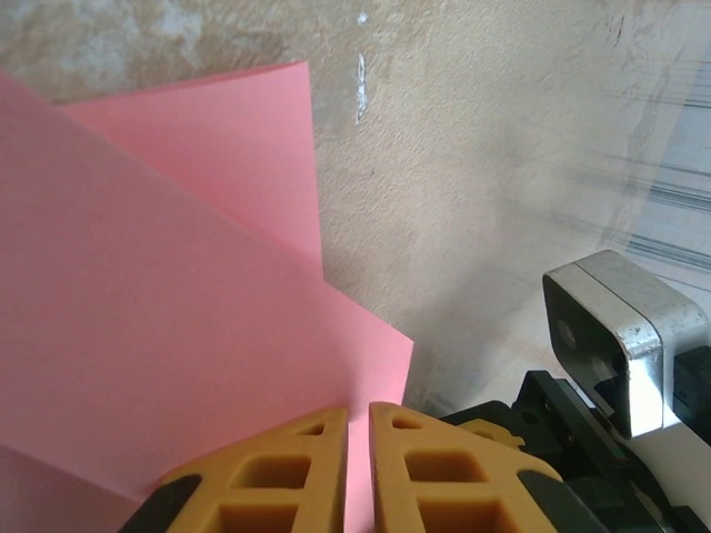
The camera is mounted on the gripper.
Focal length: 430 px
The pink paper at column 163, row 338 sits 4.8 cm from the gripper's fingertips.
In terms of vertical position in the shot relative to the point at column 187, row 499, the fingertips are further up.
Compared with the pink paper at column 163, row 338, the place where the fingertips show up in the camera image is lower.
